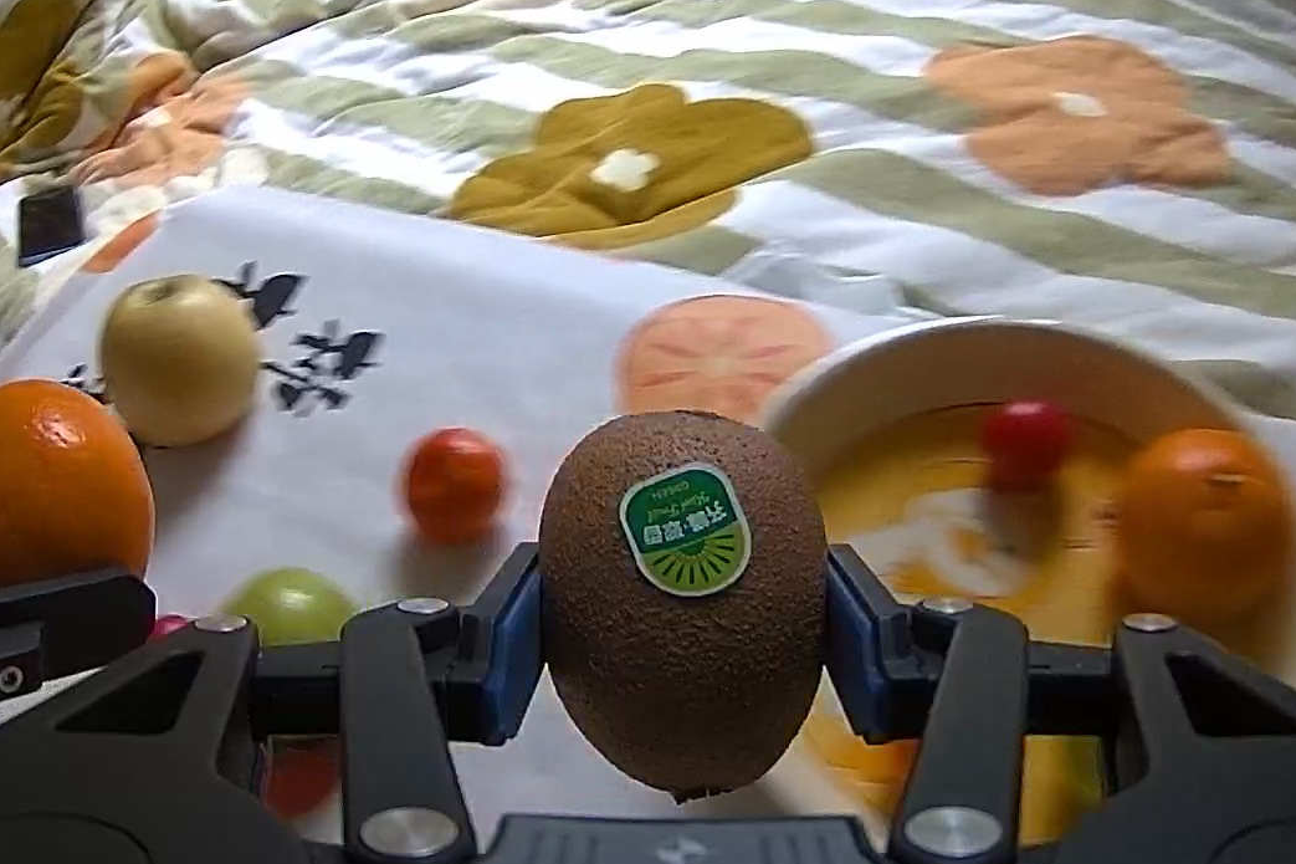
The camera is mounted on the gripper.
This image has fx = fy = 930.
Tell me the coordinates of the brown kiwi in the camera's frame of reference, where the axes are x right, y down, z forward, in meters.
(0.001, 0.033, 0.117)
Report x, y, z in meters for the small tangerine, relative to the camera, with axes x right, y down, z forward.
(-0.073, 0.044, 0.299)
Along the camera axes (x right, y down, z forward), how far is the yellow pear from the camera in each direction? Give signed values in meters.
(-0.193, 0.004, 0.327)
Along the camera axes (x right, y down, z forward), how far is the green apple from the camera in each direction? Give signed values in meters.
(-0.113, 0.075, 0.251)
